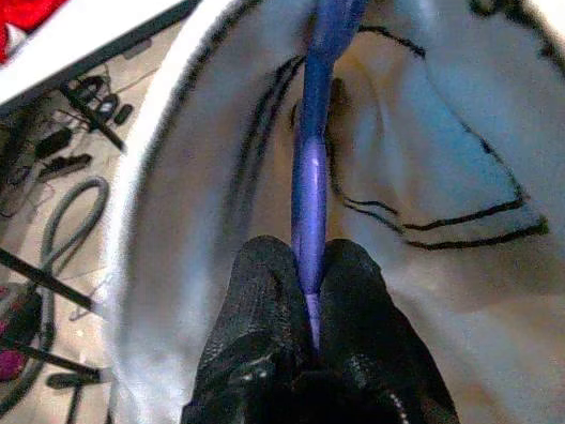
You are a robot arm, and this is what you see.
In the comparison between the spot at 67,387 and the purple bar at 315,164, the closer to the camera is the purple bar at 315,164.
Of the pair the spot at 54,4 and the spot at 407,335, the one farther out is the spot at 54,4.
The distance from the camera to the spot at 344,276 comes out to 0.077 m.
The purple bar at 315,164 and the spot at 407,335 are 0.035 m apart.
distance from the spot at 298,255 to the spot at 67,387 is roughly 1.091 m
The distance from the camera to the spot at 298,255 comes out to 0.082 m.
